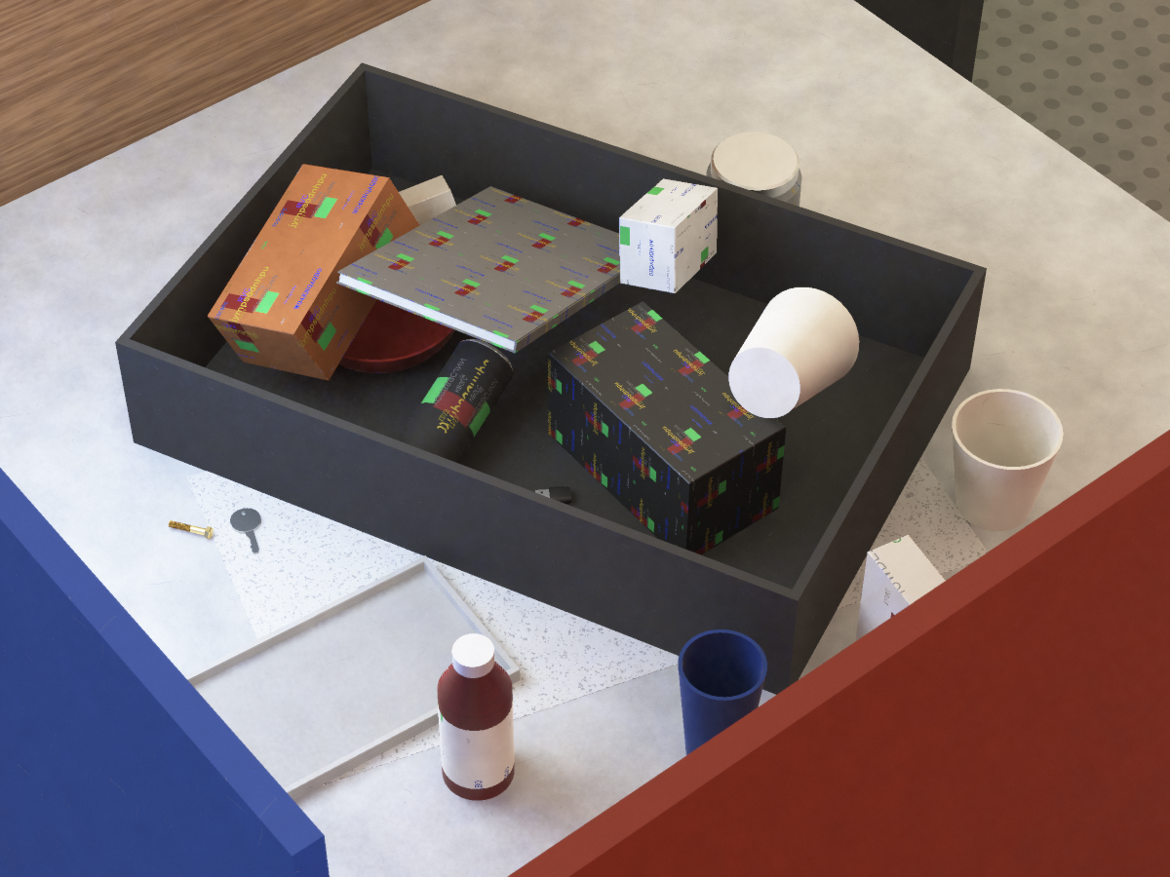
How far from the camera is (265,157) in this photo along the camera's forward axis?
2395 mm

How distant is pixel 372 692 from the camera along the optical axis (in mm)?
1965

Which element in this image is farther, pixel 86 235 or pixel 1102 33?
pixel 1102 33

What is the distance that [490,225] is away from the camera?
2.186 m

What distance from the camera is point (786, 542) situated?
2.071 metres

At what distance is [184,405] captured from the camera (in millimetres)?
2074

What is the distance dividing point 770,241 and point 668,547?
1.307ft

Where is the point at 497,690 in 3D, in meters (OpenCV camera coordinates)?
(-0.063, 0.181, 1.827)

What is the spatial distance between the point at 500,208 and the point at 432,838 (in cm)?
60.5

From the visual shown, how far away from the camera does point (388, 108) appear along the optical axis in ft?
7.594

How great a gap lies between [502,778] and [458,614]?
17.3 cm

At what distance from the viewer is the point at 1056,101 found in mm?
3506

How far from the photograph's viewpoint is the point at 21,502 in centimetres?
144.8

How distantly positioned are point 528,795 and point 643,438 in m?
0.302

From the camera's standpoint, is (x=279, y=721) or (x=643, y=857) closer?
(x=643, y=857)

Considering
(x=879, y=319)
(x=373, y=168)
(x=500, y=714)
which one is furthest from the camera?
(x=373, y=168)

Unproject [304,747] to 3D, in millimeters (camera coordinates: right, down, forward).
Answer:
(-212, 235, 1929)
